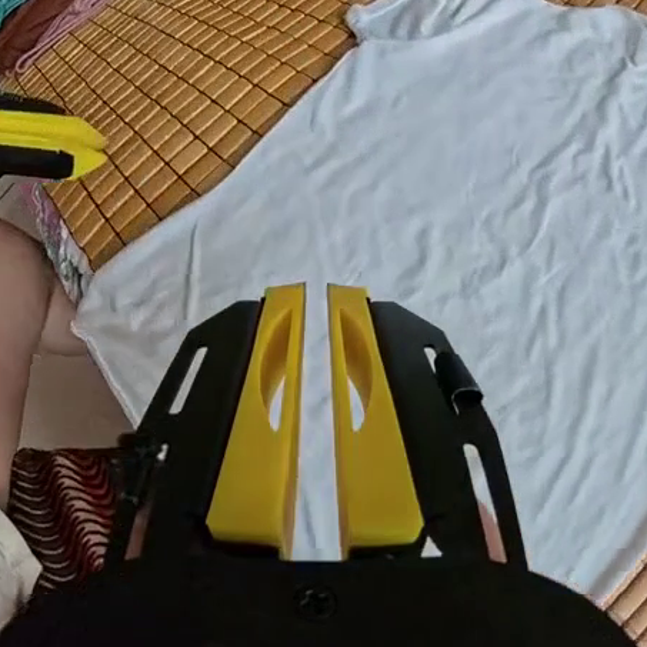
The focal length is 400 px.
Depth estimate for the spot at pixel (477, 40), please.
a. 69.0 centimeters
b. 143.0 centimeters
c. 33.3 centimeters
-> c.
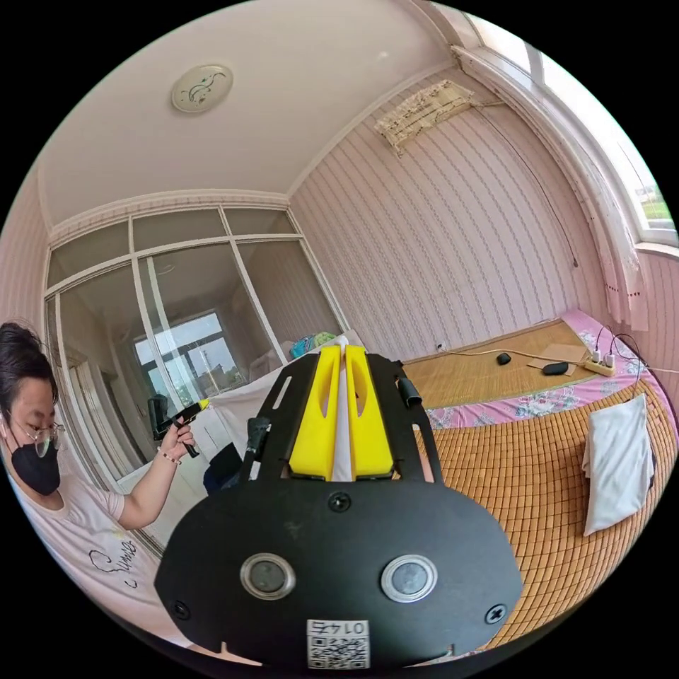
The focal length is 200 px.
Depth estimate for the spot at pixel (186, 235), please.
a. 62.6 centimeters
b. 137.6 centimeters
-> b.
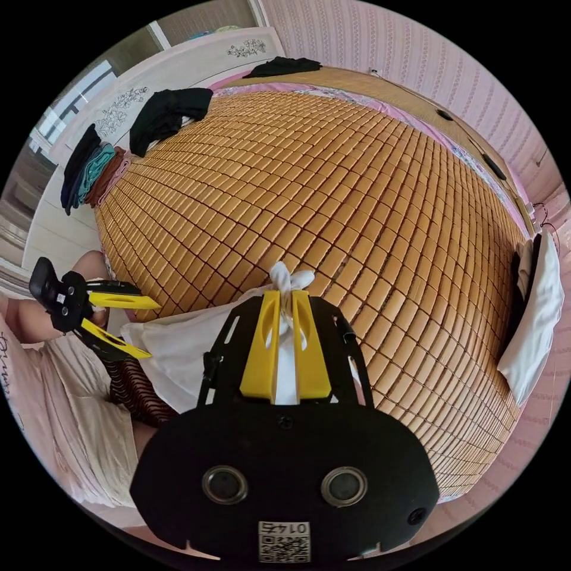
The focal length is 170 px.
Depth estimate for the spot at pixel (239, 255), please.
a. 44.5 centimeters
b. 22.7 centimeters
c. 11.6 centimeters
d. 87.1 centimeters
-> b.
